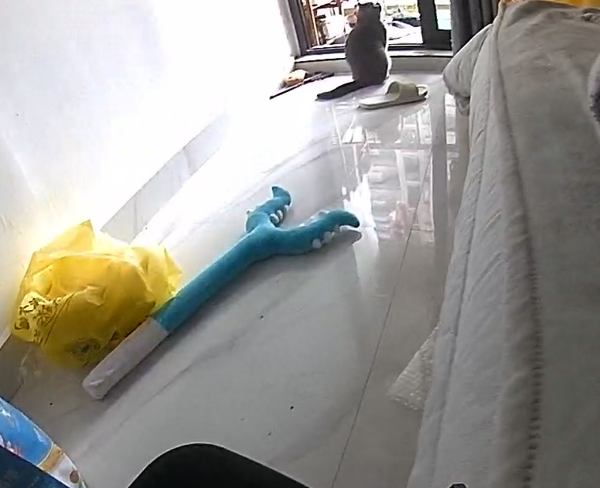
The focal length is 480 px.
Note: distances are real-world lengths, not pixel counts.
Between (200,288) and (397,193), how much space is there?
51.5 cm

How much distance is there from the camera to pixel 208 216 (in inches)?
47.33

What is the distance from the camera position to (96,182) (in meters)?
1.082

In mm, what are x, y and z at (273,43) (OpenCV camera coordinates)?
(-107, -889, 1955)

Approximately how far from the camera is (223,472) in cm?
31.6

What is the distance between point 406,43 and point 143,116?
4.361 feet

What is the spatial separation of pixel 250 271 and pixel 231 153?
25.87 inches

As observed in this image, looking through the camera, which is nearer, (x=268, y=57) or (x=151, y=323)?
(x=151, y=323)

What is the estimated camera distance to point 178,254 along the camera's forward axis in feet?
3.591

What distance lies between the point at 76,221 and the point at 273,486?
91.0cm

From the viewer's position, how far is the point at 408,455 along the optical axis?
1.891 ft

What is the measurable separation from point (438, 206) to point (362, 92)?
89.0 cm

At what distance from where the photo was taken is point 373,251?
3.124ft

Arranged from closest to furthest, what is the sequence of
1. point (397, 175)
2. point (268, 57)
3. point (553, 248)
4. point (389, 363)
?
point (553, 248), point (389, 363), point (397, 175), point (268, 57)

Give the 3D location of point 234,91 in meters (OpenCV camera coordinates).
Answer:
(-0.229, -0.568, 1.676)

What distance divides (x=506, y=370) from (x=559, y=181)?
0.160m

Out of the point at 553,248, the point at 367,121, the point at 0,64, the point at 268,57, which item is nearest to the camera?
the point at 553,248

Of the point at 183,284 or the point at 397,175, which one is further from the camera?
the point at 397,175

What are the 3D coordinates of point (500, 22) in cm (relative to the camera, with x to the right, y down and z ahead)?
(36.3, -43.5, 76.4)

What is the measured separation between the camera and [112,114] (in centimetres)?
112.0

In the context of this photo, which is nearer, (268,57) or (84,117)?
(84,117)

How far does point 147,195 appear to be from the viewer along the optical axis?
1.256 m

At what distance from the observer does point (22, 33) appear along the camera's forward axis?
2.740 ft
